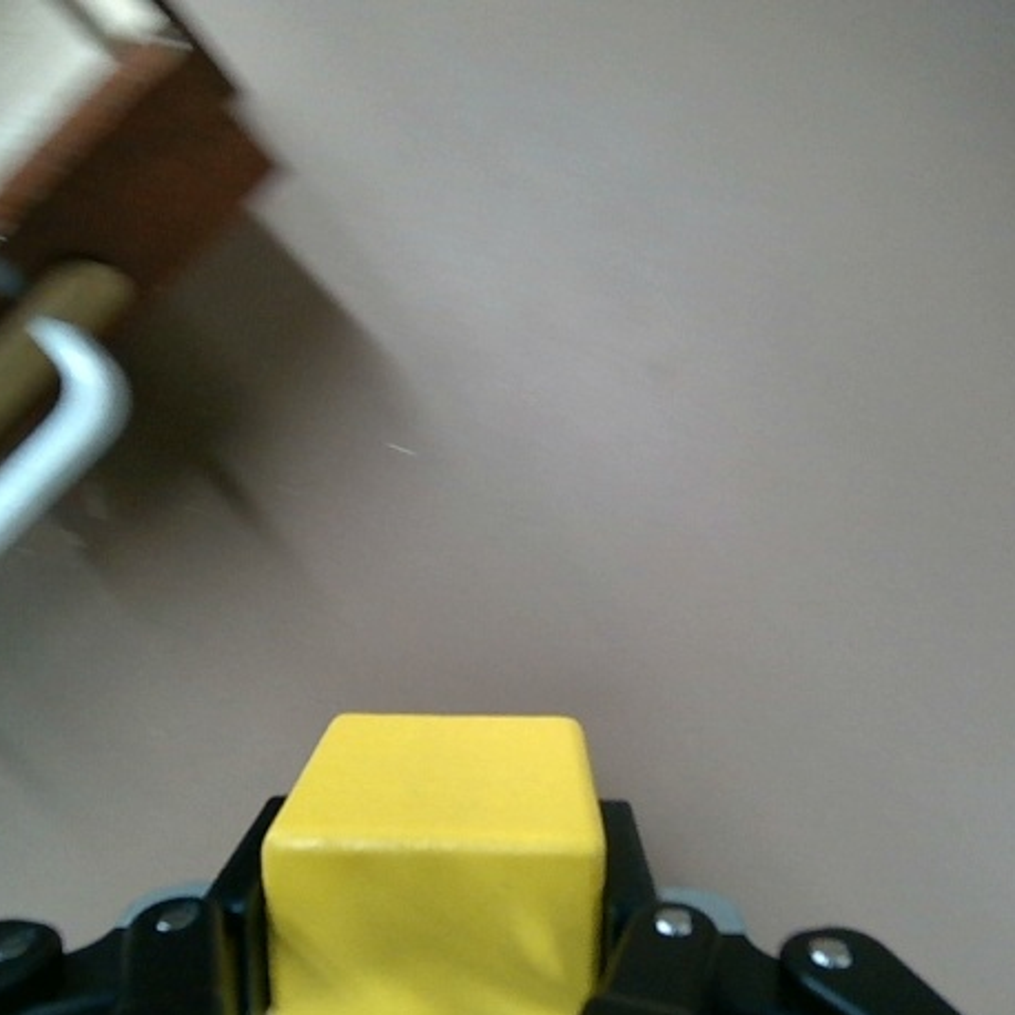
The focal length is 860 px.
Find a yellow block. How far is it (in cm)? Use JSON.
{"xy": [433, 847], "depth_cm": 12.6}
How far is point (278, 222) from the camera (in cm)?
39.6
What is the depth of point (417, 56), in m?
0.389
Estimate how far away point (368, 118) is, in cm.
39.2
